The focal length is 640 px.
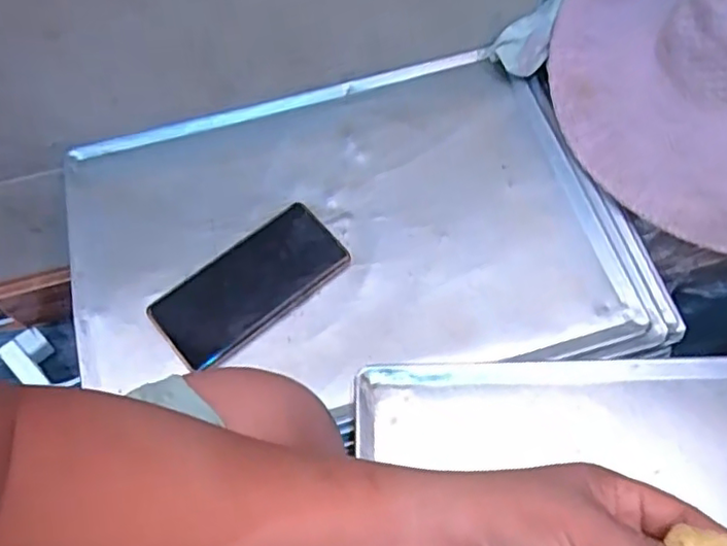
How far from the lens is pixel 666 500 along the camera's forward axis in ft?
0.940

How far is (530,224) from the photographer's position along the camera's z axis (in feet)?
1.863

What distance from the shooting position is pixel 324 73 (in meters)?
0.612

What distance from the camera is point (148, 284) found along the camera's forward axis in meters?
0.543

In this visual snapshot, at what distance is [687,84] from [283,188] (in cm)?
35.5

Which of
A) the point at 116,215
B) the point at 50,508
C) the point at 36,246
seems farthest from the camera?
the point at 36,246

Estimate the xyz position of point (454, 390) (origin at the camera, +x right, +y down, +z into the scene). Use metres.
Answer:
(0.066, 0.085, 0.460)

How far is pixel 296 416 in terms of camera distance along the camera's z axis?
397mm

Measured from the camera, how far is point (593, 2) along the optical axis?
1.844 ft

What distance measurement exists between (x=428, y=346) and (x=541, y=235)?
146 millimetres

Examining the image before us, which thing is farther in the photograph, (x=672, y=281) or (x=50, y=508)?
(x=672, y=281)

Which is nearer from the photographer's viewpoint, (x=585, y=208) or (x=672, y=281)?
(x=585, y=208)

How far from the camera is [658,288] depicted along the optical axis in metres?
0.537

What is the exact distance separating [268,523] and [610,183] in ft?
1.393

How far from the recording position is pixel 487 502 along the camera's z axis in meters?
0.273

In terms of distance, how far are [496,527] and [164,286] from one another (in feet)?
1.202

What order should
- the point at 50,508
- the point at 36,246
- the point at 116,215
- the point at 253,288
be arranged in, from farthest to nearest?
the point at 36,246 → the point at 116,215 → the point at 253,288 → the point at 50,508

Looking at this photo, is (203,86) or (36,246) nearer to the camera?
(203,86)

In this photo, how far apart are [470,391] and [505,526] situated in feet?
0.644

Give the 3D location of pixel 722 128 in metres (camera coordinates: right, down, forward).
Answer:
(0.293, -0.118, 0.519)

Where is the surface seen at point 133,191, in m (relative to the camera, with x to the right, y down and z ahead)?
(-0.215, -0.077, 0.595)

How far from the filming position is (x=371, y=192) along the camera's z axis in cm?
58.0

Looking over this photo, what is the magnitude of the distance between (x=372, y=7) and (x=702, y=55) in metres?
0.275
